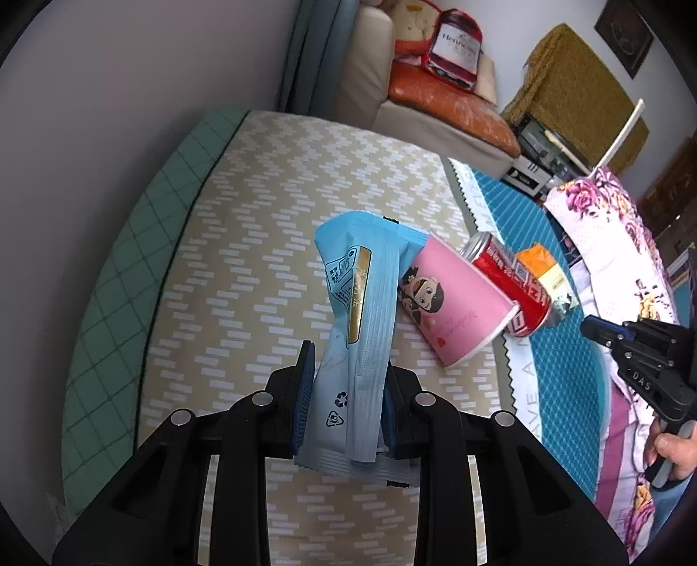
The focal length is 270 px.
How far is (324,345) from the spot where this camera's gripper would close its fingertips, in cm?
5.0

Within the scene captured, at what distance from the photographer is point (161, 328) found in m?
0.153

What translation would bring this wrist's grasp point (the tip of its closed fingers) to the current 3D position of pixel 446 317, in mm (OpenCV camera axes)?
(71, -12, 41)

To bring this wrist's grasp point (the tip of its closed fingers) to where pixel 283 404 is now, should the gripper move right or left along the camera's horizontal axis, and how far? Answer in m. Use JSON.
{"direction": "left", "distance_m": 0.018}

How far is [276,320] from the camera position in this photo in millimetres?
179

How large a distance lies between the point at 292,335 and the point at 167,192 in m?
0.181

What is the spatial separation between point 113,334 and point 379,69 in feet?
3.197

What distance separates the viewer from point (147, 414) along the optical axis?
0.407 feet

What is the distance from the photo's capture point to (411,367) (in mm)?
187

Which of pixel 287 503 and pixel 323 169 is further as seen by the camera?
pixel 323 169

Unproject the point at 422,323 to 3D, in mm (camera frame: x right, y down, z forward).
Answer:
(59, 29, 189)

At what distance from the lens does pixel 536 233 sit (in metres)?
0.337

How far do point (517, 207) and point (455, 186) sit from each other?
139mm

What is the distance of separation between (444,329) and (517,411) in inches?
4.99

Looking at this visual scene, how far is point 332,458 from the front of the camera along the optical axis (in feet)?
0.281

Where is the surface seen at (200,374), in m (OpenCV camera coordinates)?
(-0.090, 0.058, 0.148)

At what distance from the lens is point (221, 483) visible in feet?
0.141

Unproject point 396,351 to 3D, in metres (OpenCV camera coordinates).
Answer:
(0.040, 0.050, 0.190)

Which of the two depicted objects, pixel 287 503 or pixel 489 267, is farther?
pixel 489 267

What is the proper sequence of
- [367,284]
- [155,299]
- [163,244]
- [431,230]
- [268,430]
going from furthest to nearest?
1. [431,230]
2. [163,244]
3. [155,299]
4. [367,284]
5. [268,430]

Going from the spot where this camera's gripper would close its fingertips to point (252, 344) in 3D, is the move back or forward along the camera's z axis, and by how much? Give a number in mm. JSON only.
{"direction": "forward", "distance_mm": 37}

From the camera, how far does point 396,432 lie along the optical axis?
6.7cm

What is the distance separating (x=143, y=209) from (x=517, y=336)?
37.0 cm

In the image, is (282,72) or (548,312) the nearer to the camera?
(548,312)

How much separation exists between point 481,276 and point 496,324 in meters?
0.034

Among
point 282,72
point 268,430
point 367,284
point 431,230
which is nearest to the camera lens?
point 268,430

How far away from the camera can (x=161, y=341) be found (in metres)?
0.150
